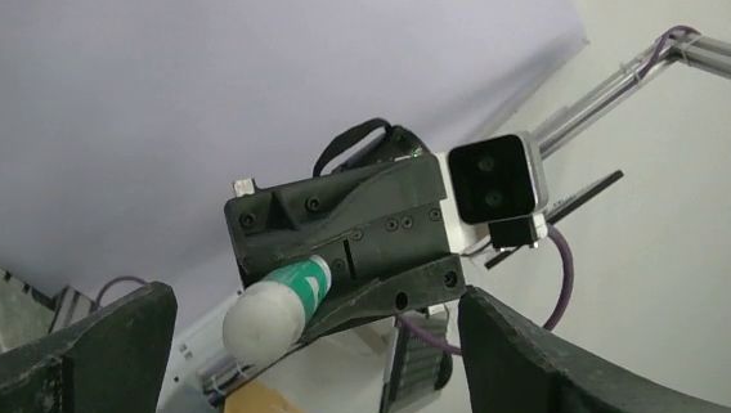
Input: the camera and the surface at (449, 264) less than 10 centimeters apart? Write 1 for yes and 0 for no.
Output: 0
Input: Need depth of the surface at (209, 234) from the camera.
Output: 83.9 centimeters
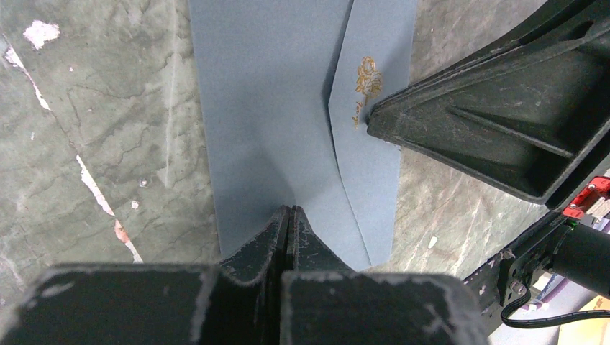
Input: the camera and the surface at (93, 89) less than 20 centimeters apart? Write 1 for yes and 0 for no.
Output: 1
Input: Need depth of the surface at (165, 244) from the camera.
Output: 12.9 centimeters
